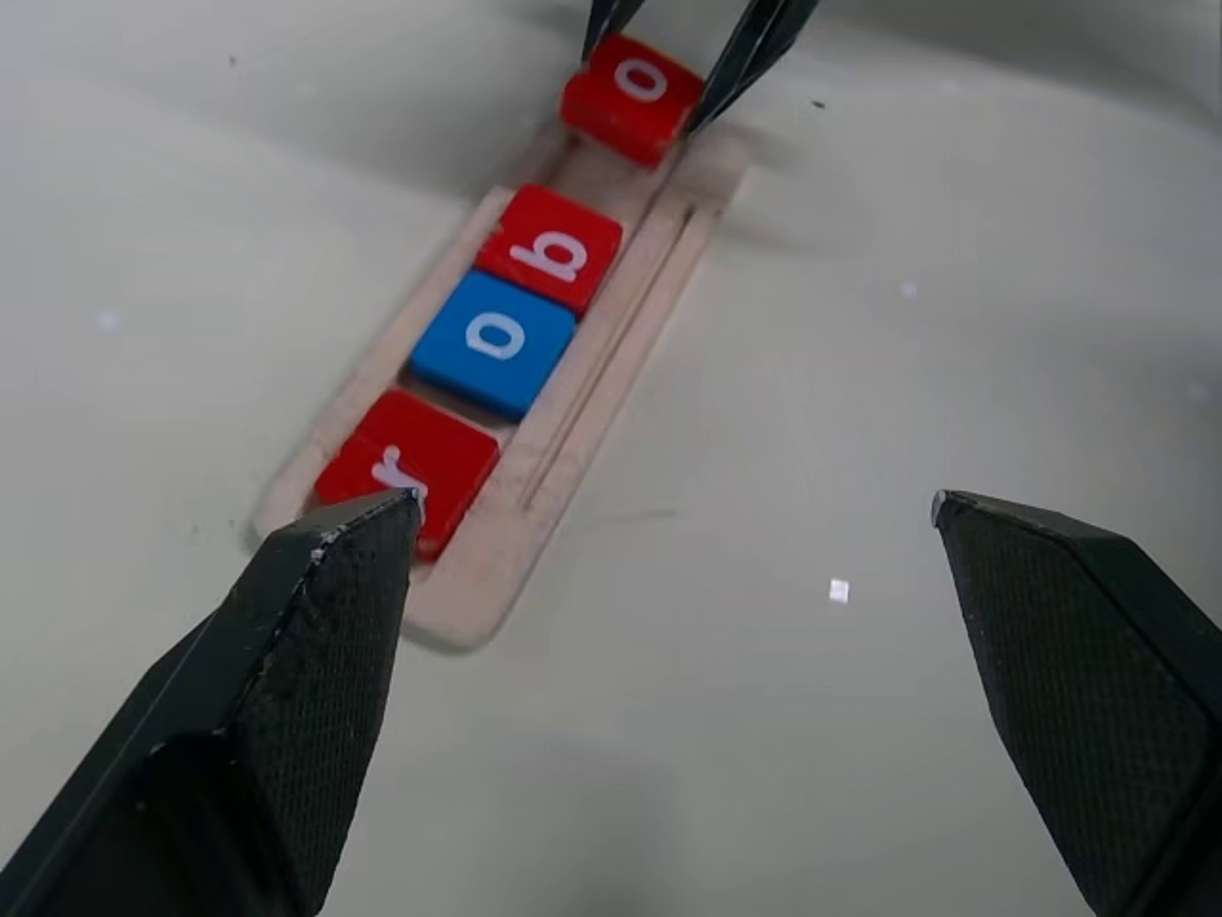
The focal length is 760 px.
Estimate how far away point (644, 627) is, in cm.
16.4
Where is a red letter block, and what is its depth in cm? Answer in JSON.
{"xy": [634, 96], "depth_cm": 20.6}
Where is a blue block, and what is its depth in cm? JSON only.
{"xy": [499, 339], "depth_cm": 18.4}
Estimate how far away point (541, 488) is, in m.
0.173
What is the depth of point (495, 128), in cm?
21.8
